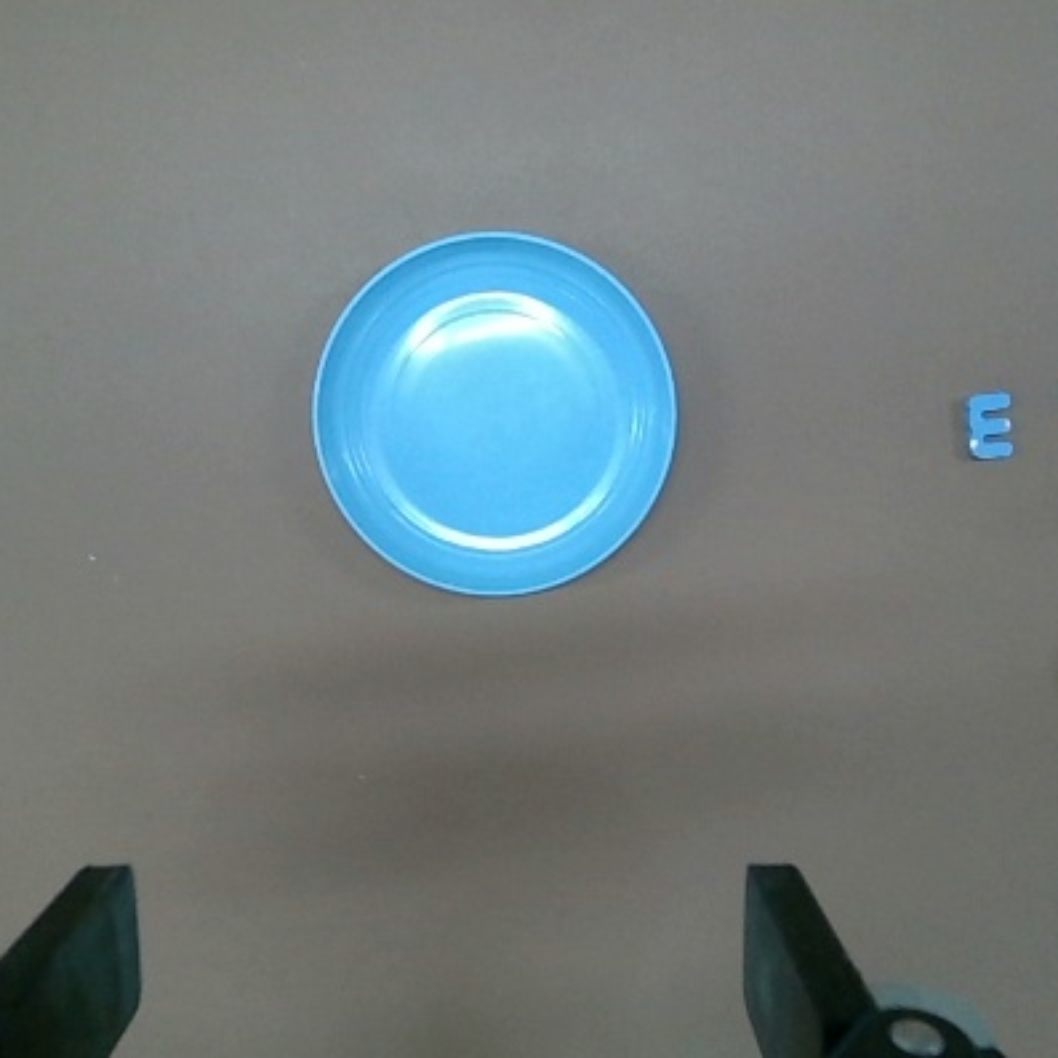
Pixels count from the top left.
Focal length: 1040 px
<question>I'm wondering whether the blue plate at pixel (491, 406) is less wide than 9cm.</question>
<answer>No.</answer>
